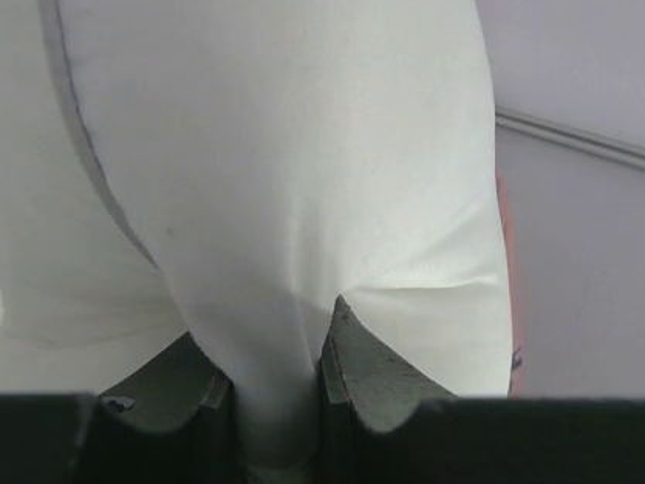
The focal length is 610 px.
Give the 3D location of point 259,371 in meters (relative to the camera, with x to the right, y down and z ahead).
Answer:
(-0.010, 0.020, 0.094)

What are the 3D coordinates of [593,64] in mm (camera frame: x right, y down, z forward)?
(381, -251, 862)

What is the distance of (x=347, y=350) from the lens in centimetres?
9.5

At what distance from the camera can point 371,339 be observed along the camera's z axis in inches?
3.96

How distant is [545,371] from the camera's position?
1.016m

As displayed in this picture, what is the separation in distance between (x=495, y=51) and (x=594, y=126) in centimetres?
22.2

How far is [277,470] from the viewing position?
3.75 inches

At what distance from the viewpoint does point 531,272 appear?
1.070 m

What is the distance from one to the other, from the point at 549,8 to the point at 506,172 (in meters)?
0.392

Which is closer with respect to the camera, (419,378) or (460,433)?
(460,433)

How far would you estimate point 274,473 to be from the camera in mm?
95

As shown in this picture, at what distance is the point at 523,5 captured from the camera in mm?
804

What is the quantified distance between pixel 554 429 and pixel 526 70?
39.47 inches

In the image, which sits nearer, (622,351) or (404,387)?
(404,387)

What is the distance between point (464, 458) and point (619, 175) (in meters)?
1.160

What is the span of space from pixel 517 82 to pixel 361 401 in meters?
1.016

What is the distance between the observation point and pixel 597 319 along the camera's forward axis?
39.95 inches

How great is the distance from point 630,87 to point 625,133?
5.73 inches

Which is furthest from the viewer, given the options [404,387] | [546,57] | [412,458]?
[546,57]

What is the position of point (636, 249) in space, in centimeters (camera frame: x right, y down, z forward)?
(51.8, 1.2, 102.8)

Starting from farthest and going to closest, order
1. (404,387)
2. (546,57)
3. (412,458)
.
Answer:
(546,57) → (404,387) → (412,458)

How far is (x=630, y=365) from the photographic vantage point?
97.9 cm
